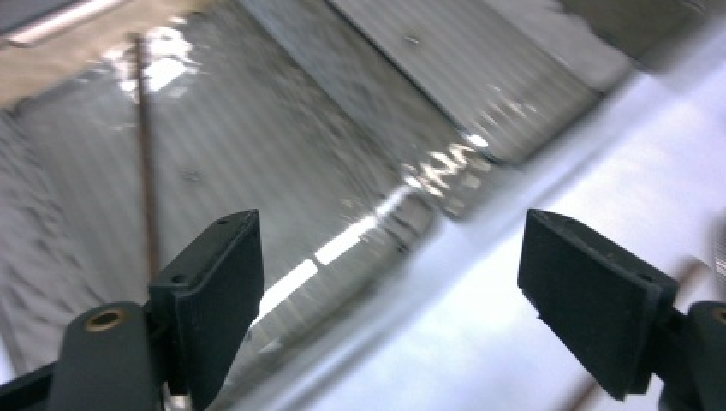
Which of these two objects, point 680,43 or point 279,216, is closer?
point 279,216

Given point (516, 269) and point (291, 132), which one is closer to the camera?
point (516, 269)

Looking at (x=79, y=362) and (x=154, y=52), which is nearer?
(x=79, y=362)

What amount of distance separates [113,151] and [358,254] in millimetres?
175

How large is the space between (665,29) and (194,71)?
359mm

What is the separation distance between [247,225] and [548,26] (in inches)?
11.81

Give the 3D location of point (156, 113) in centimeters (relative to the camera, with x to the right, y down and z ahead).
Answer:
(-14.1, -6.3, 25.3)

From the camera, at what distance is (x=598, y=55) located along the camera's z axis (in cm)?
27.8

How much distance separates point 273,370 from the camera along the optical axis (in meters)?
0.19

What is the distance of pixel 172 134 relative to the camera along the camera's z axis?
24.7cm

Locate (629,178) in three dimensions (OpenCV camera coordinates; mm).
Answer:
(173, -18, 240)

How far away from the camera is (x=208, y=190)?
9.14 inches

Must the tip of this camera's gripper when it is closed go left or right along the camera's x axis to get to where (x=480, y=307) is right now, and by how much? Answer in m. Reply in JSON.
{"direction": "right", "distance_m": 0.056}

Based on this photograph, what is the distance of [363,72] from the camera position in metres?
0.27

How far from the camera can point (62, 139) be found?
0.24 m

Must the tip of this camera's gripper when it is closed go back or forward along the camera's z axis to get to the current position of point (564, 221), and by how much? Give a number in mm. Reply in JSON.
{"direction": "back", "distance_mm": 26}

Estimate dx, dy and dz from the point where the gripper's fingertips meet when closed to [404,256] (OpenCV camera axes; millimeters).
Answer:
(15, 22, 106)

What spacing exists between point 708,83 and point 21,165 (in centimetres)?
46.1

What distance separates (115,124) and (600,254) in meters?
0.28

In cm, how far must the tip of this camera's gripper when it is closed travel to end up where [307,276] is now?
11.2

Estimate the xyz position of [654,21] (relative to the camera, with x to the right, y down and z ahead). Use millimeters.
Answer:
(230, -146, 291)

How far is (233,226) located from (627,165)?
26.0cm

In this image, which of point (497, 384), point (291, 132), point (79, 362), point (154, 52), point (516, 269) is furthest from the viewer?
point (154, 52)

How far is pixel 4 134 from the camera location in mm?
226

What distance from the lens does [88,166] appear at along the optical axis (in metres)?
0.24

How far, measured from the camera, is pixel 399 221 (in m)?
0.23

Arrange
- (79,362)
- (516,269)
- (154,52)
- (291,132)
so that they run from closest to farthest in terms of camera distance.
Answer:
(79,362) → (516,269) → (291,132) → (154,52)
